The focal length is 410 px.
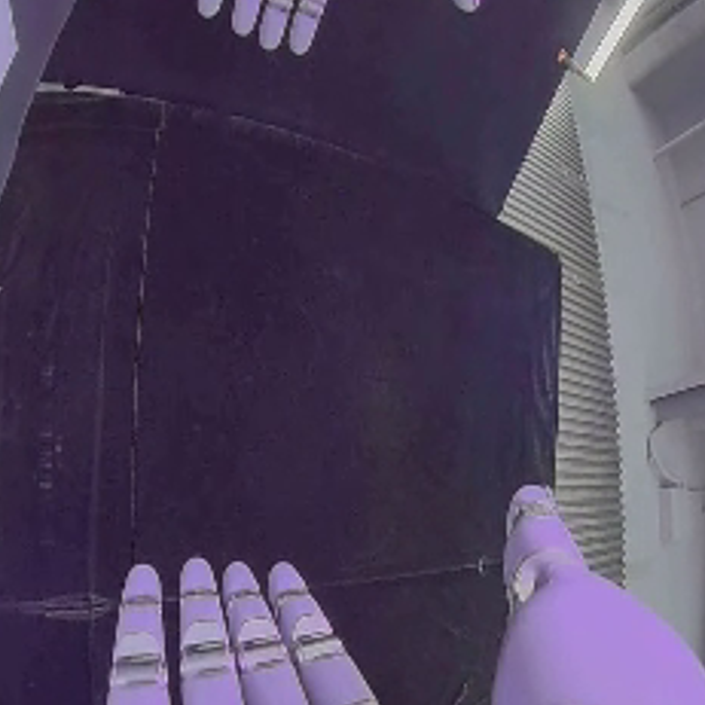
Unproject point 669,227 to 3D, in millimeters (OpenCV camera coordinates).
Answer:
(2037, -798, 2242)

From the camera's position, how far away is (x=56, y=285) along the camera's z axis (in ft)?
2.307

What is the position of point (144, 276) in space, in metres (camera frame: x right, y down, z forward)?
(-0.411, -0.137, 0.785)

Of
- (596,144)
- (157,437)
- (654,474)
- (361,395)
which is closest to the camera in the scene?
(157,437)

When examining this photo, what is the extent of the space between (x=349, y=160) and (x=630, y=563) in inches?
64.01

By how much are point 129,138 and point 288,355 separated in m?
0.516

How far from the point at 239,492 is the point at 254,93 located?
70.0 cm

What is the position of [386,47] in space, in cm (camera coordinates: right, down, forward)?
(6.2, -57.0, 89.2)

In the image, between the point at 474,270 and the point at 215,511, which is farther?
the point at 474,270

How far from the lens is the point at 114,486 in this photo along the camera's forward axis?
2.291 ft

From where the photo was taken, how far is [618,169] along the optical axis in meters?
2.041

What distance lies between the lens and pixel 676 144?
2.320 m

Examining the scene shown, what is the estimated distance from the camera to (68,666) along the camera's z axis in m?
0.572

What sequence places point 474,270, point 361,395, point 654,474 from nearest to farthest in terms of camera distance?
1. point 361,395
2. point 474,270
3. point 654,474

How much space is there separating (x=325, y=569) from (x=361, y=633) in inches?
5.84

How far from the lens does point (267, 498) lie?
31.44 inches

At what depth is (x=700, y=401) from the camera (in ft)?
5.137

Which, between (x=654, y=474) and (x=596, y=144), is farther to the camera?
(x=596, y=144)

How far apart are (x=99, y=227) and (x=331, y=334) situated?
51.7cm

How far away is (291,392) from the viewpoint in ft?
2.812

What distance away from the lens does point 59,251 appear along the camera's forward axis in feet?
2.334

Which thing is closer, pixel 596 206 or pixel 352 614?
pixel 352 614

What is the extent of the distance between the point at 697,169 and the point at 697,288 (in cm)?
69.5
